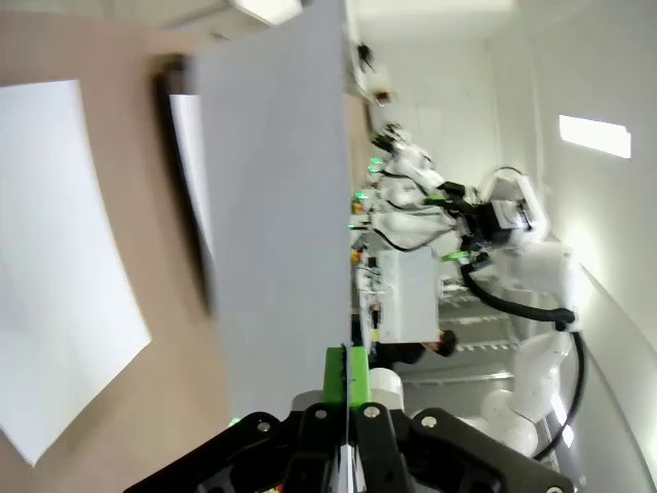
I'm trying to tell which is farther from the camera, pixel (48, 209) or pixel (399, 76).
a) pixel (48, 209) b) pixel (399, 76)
b
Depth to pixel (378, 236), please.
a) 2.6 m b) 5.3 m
a
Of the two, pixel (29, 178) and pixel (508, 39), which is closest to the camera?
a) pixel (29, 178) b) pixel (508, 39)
a
